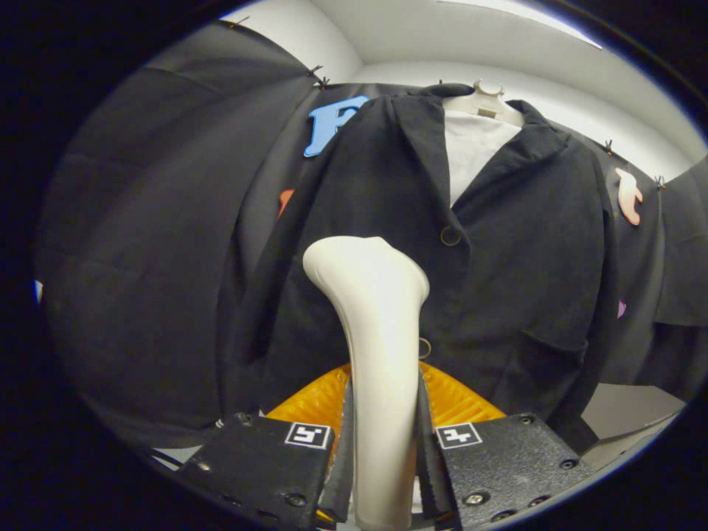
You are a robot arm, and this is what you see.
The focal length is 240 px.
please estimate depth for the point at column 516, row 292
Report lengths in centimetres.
18cm

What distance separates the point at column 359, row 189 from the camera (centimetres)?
25cm

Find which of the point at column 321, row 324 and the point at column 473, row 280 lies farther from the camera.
the point at column 321, row 324

